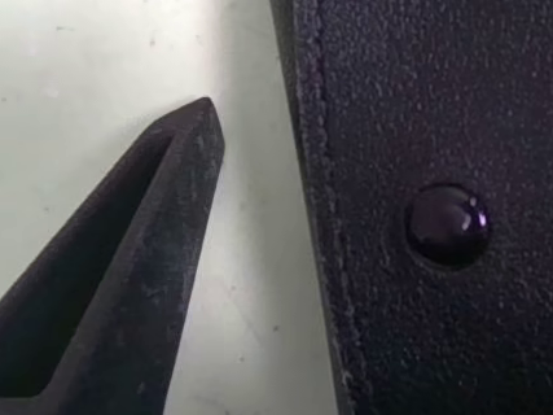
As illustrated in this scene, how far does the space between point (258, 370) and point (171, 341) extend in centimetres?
2.8

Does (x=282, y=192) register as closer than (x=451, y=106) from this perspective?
No

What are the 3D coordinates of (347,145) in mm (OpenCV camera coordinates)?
(8, -7, 90)

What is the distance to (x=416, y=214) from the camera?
0.087 metres

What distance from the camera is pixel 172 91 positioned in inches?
4.91

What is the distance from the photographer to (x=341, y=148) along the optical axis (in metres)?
0.090

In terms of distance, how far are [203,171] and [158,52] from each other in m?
0.020

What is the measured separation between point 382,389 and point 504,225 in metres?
0.023

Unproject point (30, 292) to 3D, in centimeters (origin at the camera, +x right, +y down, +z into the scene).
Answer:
(-2.3, 0.8, 9.1)

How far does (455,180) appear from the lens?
0.280 ft

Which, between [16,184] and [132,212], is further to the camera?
[16,184]

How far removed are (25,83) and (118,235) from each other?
0.132 feet

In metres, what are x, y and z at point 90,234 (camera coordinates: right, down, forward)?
(-0.019, 0.003, 0.097)

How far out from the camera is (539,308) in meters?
0.084

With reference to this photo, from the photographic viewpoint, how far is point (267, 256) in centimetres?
12.6

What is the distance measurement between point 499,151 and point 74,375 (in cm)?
4.5

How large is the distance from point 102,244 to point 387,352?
0.033 metres

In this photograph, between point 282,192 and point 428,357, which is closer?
point 428,357

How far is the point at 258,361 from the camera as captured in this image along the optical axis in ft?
0.420

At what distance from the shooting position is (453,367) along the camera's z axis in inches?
3.49

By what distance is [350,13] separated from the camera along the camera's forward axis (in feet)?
0.287
